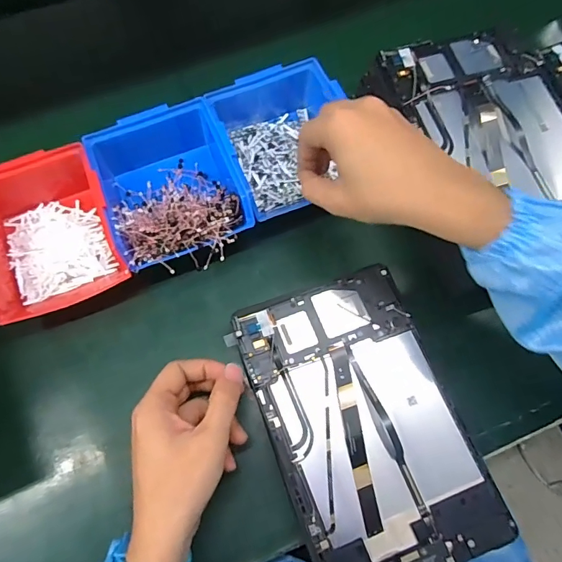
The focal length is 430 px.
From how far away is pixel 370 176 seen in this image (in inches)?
11.71

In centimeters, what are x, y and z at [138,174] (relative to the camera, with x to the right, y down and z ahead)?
(-15.0, -11.1, 44.6)

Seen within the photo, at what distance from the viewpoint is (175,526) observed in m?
0.269

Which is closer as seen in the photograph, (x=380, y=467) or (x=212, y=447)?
(x=212, y=447)

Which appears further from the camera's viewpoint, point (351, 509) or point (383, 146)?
point (351, 509)

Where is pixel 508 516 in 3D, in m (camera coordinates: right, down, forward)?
(0.174, 0.182, 0.332)

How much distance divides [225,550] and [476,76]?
475 millimetres

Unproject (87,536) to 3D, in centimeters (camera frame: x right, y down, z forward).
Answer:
(-16.0, 21.0, 34.5)

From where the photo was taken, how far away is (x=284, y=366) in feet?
1.206

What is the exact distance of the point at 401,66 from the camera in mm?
419

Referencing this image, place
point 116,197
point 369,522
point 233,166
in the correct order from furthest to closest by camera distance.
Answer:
point 116,197
point 233,166
point 369,522

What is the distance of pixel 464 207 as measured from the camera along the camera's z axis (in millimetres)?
280

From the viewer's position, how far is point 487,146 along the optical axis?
389 millimetres

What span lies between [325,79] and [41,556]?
1.604 feet

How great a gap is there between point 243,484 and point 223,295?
169 millimetres

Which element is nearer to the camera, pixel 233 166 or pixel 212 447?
pixel 212 447

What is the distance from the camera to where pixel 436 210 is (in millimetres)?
287

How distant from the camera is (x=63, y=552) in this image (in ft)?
1.114

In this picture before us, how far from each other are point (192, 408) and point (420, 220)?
0.753 ft

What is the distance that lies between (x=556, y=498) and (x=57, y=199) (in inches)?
47.56

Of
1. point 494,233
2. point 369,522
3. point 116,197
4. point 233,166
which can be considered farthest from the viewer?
point 116,197

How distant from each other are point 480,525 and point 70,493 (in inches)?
13.01

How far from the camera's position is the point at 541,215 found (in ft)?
0.904
